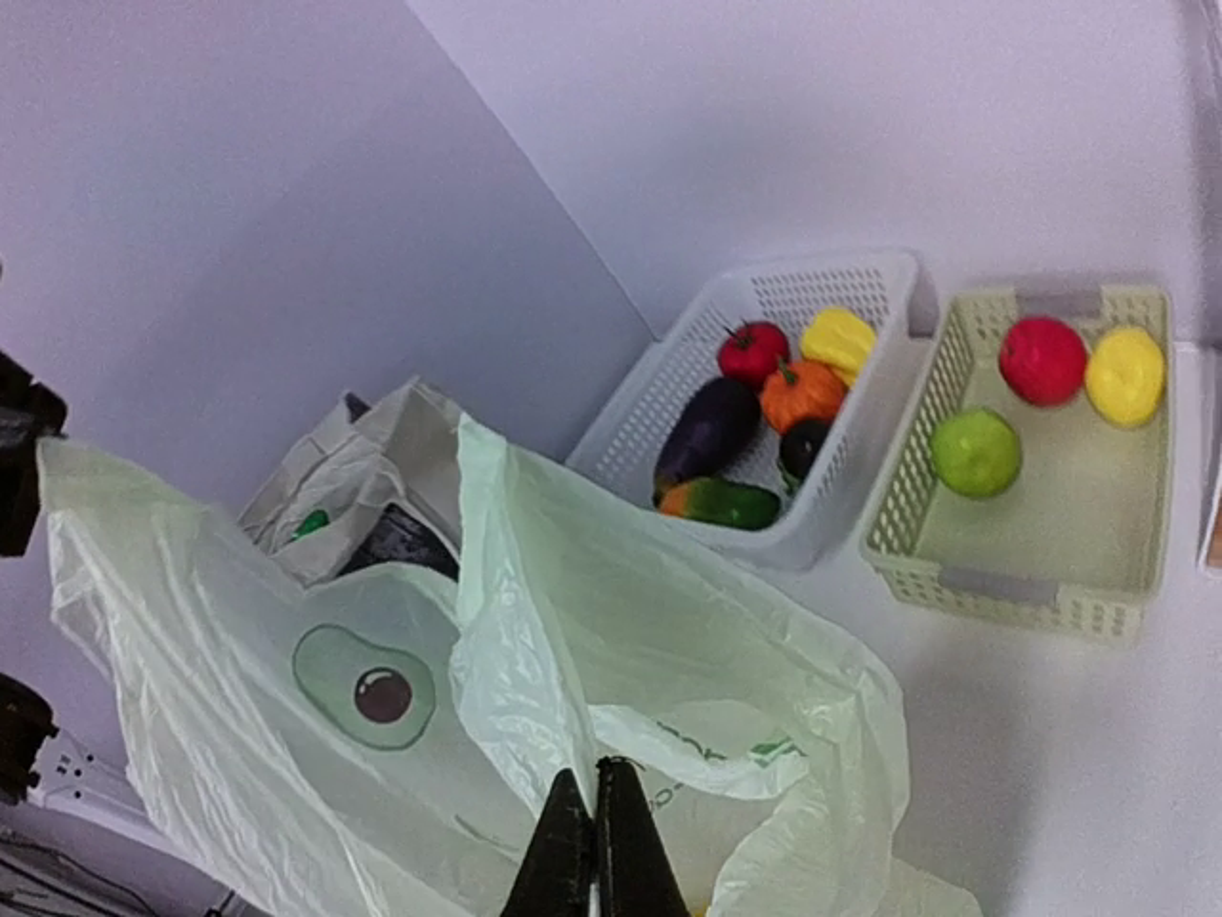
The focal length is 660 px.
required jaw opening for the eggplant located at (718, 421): 6.3 centimeters
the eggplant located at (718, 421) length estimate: 13.7 centimeters
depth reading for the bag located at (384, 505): 46.1 centimeters
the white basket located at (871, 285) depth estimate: 61.4 centimeters
